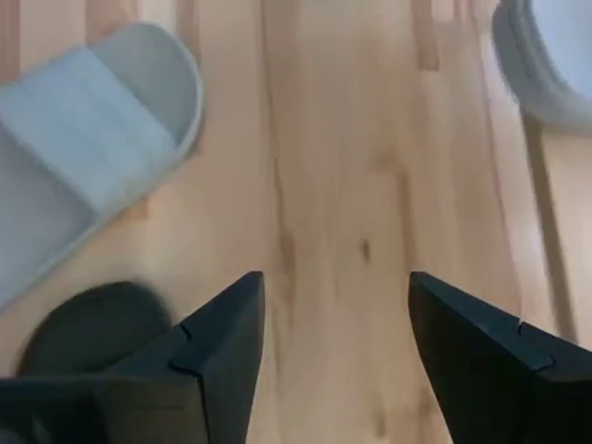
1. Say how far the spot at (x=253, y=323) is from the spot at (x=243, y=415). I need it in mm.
I'd say 19mm.
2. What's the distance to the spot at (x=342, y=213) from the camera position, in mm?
It's roughly 342mm from the lens.
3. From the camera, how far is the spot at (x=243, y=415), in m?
The spot at (x=243, y=415) sits about 0.084m away.
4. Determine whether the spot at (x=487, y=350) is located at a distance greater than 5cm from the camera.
yes
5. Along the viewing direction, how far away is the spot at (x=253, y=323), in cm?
It's 8.9cm away.
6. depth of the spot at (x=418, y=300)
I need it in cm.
Somewhere near 9.6cm.
